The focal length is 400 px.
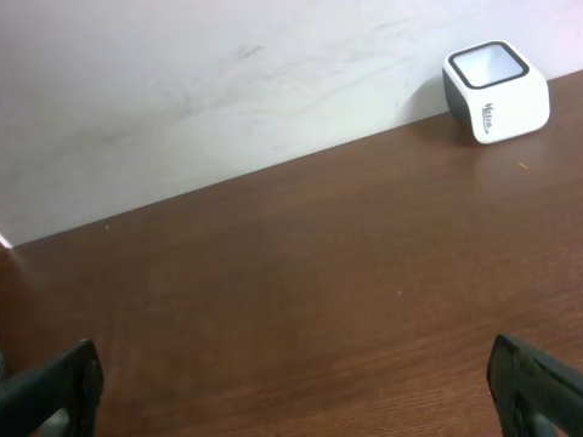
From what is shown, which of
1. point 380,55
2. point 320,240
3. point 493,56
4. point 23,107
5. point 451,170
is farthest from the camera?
point 23,107

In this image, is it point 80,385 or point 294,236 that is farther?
point 294,236

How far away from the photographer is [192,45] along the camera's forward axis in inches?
21.73

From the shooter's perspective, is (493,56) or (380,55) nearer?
(493,56)

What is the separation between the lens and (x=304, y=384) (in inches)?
11.42

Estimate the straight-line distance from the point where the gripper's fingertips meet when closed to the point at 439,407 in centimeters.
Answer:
19.6

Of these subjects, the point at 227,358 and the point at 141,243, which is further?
the point at 141,243

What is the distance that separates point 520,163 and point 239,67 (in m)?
0.388

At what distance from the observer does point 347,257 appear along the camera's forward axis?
1.291ft

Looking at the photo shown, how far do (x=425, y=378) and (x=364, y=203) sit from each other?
0.238m

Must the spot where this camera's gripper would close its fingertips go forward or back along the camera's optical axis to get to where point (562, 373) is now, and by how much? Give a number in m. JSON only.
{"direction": "back", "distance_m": 0.024}

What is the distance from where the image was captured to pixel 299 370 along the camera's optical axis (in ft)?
0.990

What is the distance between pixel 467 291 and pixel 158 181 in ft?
1.699

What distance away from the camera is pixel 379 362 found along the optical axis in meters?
0.286

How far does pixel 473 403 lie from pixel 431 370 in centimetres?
3.3

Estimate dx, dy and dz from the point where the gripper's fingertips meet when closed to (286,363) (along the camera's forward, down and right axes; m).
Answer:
(0.216, 0.081, -0.005)

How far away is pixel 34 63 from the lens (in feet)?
1.852

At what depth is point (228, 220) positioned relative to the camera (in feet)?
1.766

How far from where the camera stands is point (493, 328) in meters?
0.278

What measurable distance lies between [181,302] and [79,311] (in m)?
0.146

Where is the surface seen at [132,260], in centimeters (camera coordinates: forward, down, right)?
(53.2, 5.6, -21.2)

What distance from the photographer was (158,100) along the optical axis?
0.592 m

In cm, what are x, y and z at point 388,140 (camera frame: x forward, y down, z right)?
(58.6, -11.7, 14.4)

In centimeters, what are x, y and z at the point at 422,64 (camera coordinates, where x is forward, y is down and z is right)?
(56.6, -22.3, 18.9)

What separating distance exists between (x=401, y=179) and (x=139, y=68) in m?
0.400

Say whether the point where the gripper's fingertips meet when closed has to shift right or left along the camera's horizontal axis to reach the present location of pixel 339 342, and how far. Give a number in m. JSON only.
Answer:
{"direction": "right", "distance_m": 0.037}

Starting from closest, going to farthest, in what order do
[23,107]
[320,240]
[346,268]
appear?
[346,268] → [320,240] → [23,107]
